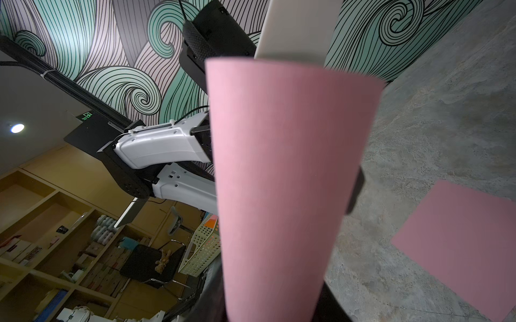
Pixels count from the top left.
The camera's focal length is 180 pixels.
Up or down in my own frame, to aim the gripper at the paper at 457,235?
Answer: Down.
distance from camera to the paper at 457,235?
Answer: 9.0in.
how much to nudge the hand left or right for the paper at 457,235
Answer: Right: 9.6in.
